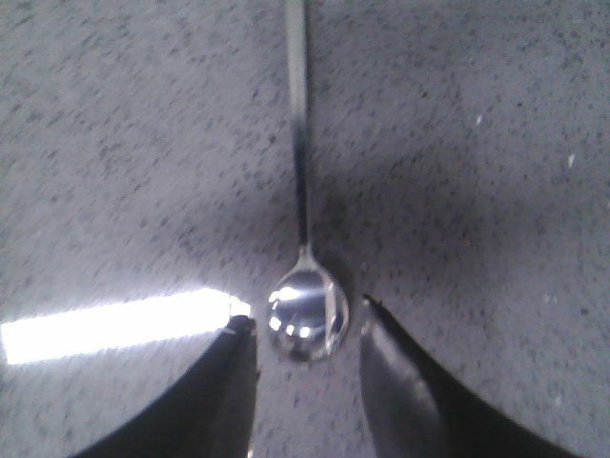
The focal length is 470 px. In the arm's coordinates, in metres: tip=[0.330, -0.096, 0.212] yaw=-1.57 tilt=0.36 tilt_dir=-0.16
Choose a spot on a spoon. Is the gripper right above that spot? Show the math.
Spoon: at (308, 301)
Going straight down, the gripper lands at: (299, 287)
Gap right in the picture ~ 0.004 m
Gap up in the picture ~ -0.006 m
Picture right, in the arm's axes = (cos(yaw), sin(yaw)) = (cos(-1.57), sin(-1.57)) = (0.001, -1.000)
Picture up, in the arm's axes = (-sin(yaw), cos(yaw)) = (1.000, 0.001)
Move = gap right * picture right + gap up * picture up = 0.004 * (0.001, -1.000) + (-0.006) * (1.000, 0.001) = (-0.006, -0.004) m
Goal = tip + move = (0.330, -0.096) + (-0.006, -0.004) = (0.324, -0.100) m
Length of the move = sqrt((-0.006)**2 + (-0.004)**2) = 0.007 m
Lined up (within 0.02 m)? 0.007 < 0.02, so yes
